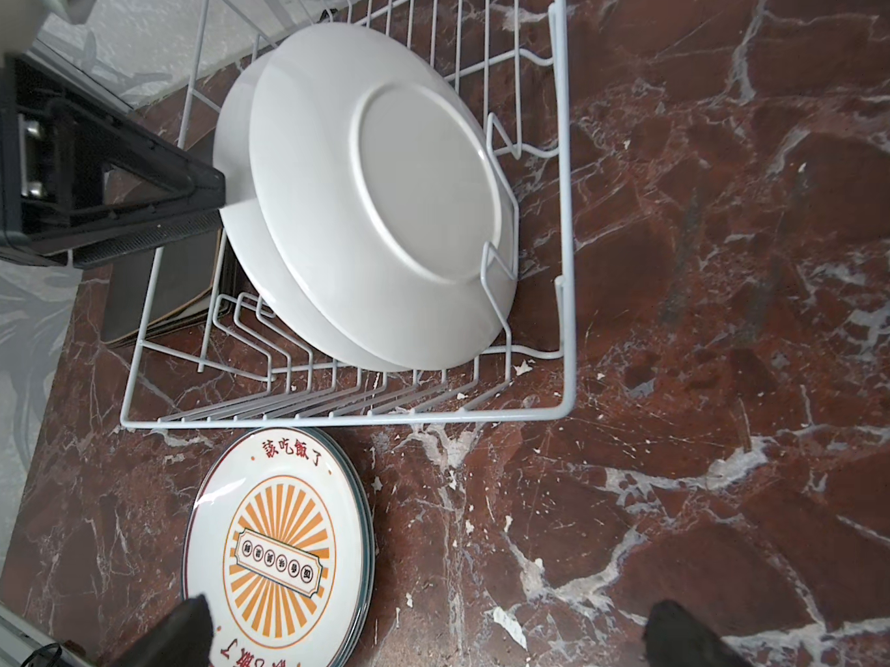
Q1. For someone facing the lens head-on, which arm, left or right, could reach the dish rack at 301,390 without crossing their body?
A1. right

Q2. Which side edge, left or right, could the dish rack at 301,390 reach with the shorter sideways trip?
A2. left

